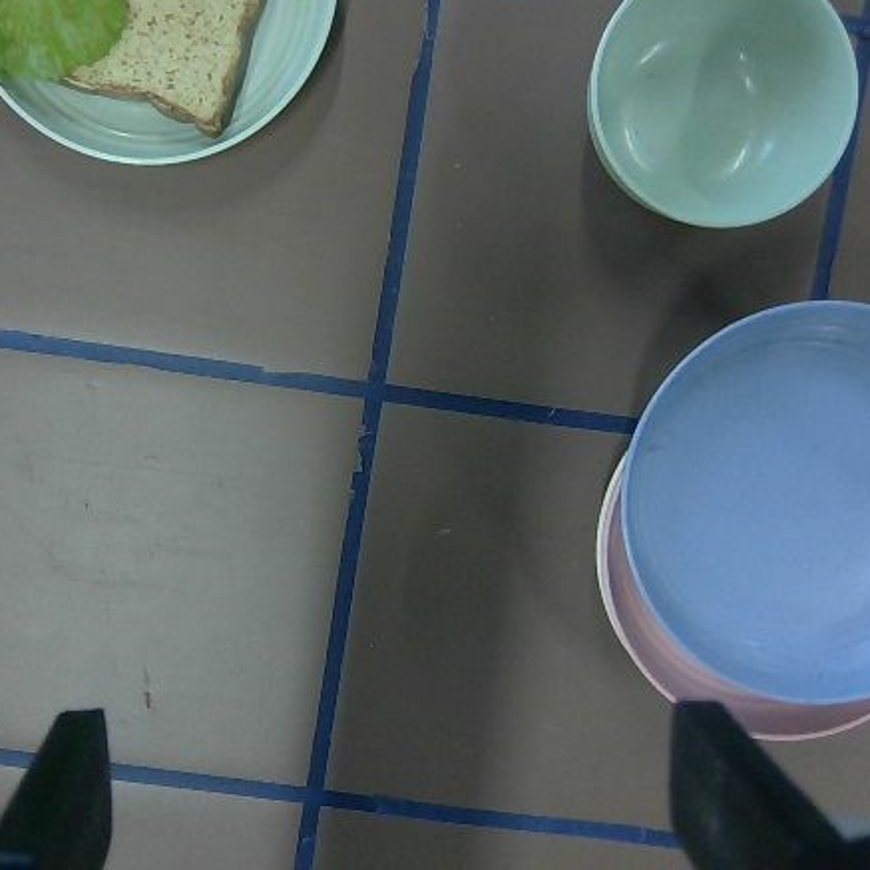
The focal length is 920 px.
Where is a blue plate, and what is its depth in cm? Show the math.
Position in the image: (781, 490)
Opposite edges: (782, 307), (782, 699)
Size in the image = 699 - 307 = 392 px
Physical size ~ 21.8 cm
Depth = focal length * physical size / size in the image = 920 * 21.8 / 392 = 51.2 cm
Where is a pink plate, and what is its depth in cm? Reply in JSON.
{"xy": [667, 665], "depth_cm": 52.2}
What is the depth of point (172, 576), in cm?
53.0
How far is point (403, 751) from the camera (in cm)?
53.9
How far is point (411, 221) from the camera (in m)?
0.518
